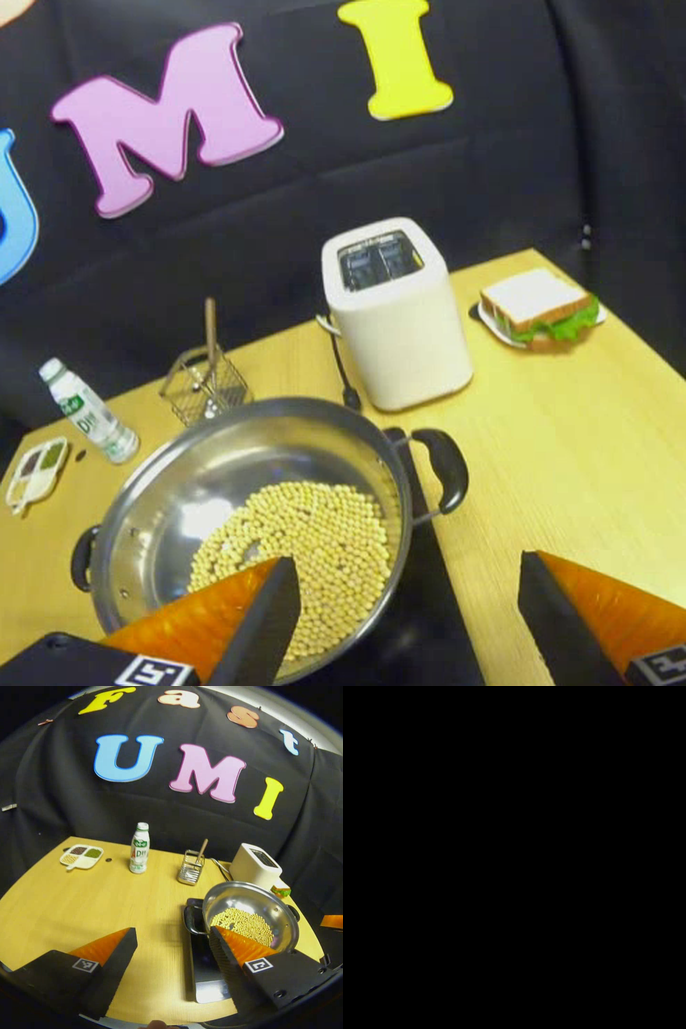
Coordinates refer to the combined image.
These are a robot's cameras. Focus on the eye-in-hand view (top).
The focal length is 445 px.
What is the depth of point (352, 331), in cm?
43.2
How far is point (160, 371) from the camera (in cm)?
86.6
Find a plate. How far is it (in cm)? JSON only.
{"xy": [487, 318], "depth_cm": 58.4}
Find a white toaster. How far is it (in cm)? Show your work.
Pixel: (396, 319)
Edge pixels: (339, 331), (455, 296)
Size in pixels = √((455 − 339)² + (331 − 296)²) = 121 px
Real size ≈ 12.0 cm
Depth = focal length × real size ÷ size in pixels = 445 × 12.0 ÷ 121 = 44.1 cm
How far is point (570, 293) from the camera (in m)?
0.505
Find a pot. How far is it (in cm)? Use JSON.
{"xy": [206, 487], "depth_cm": 38.4}
